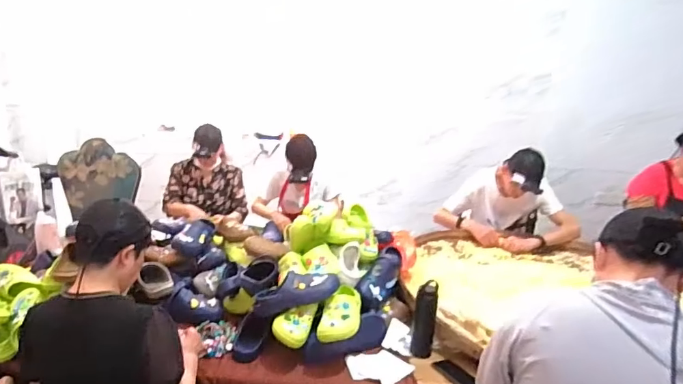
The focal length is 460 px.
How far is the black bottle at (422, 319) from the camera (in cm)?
156.1
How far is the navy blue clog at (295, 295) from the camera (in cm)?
154.3
